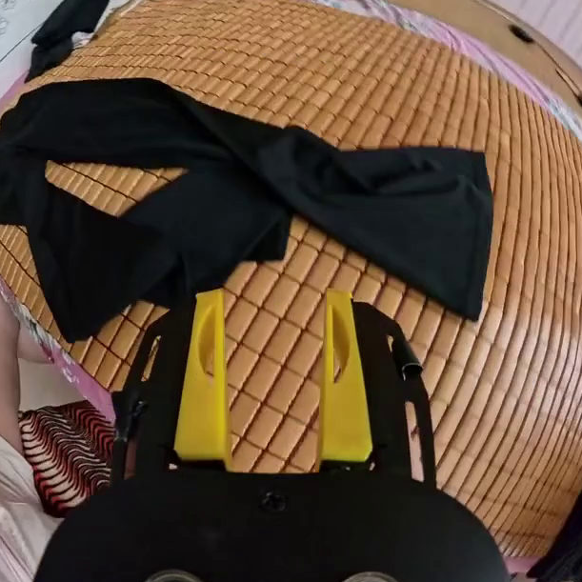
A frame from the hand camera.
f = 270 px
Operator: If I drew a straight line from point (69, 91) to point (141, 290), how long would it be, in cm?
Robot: 53.5 cm.
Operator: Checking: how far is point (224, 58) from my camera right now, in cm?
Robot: 37.9 cm.
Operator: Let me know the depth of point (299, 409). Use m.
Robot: 0.255 m.
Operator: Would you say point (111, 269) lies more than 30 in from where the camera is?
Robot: No.
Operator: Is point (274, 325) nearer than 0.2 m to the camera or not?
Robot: No.
